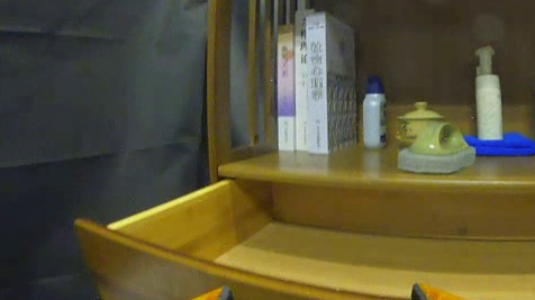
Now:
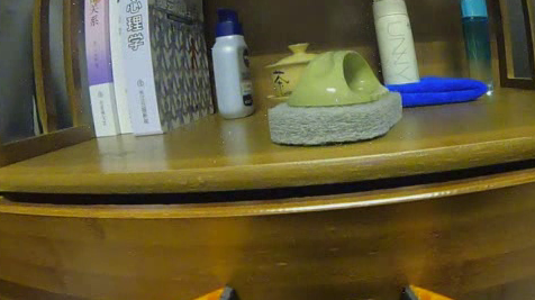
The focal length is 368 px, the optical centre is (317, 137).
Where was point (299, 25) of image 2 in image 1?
[424, 82]
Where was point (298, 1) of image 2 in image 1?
[426, 62]
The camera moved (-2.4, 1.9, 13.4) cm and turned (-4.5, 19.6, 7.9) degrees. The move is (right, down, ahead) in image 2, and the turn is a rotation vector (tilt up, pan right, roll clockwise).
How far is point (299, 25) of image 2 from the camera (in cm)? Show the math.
In image 1: (424, 82)
Lens distortion: too large to triangulate
Estimated depth ≈ 57.1 cm
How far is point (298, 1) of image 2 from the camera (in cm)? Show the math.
In image 1: (426, 62)
Lens distortion: too large to triangulate
Estimated depth ≈ 56.2 cm
